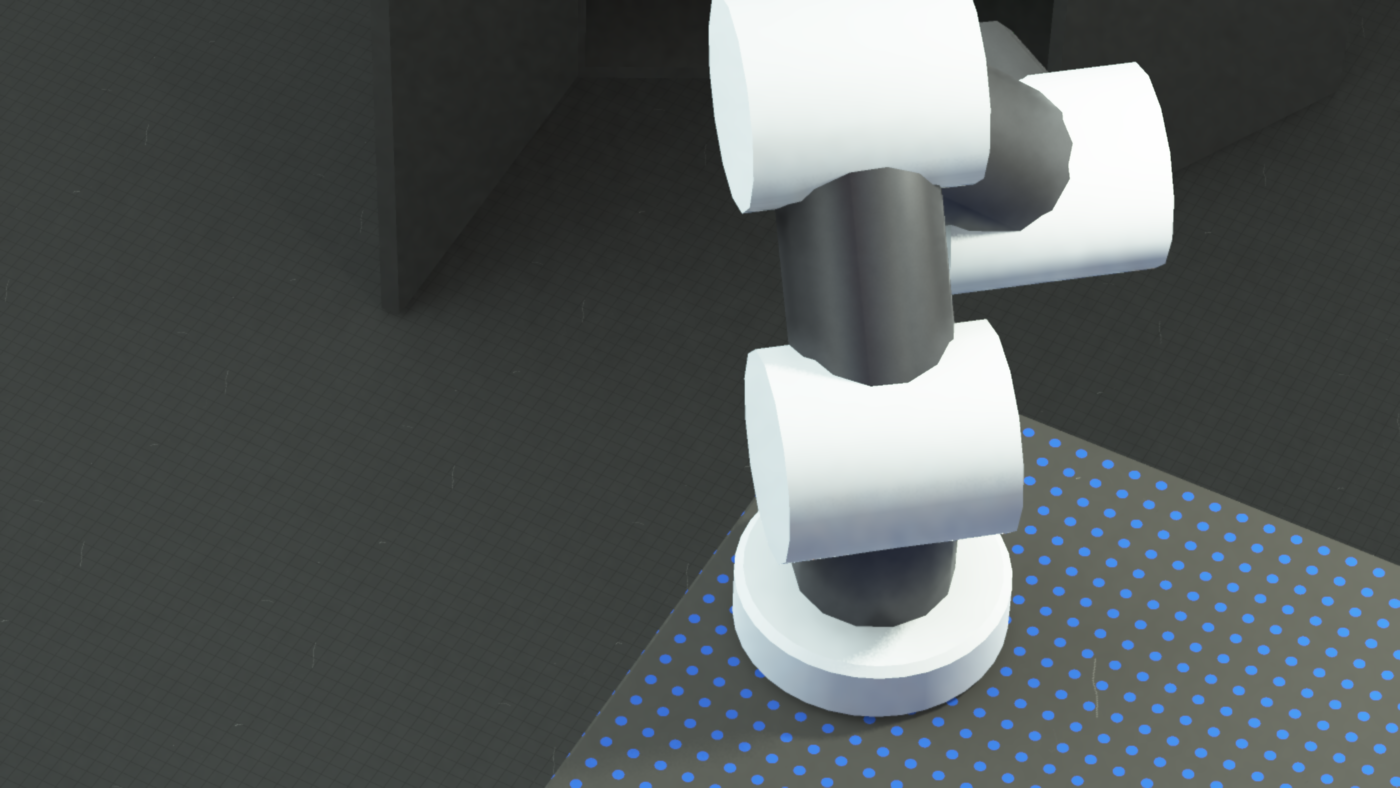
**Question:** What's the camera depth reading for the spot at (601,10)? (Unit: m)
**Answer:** 3.65

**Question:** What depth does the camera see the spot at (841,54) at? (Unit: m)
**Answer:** 2.14

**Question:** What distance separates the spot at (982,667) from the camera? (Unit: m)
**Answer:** 2.27

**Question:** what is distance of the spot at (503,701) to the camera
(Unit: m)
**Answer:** 3.21

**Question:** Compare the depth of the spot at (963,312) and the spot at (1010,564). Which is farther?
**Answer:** spot at (963,312)

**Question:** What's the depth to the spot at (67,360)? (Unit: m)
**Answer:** 3.41

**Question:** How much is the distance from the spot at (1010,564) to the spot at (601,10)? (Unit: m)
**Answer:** 1.43

